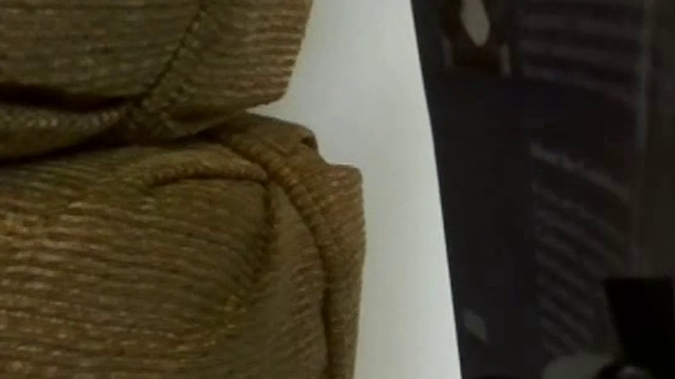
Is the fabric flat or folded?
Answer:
Folded and bunched up
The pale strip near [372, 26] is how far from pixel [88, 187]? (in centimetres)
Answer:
19.4 cm.
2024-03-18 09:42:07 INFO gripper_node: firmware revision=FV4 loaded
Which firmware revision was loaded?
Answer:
FV4
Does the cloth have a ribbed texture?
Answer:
Yes, it's ribbed
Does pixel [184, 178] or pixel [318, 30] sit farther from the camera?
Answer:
Pixel [318, 30].
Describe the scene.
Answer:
A brown, ribbed fabric is bunched up on the left, against a plain white surface. To the right is a dark, blurry area with faint pale stripes and a black object near the lower corner.
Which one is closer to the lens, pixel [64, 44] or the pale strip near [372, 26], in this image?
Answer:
Pixel [64, 44].
